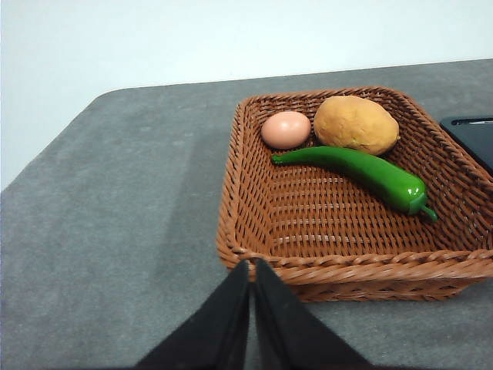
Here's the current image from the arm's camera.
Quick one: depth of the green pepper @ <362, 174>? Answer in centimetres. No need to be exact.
32
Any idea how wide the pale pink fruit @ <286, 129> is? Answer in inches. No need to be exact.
2
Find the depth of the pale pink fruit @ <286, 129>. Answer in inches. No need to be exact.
16
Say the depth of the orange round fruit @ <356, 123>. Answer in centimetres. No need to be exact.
36
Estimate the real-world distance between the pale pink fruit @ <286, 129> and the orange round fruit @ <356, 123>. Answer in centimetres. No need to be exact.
8
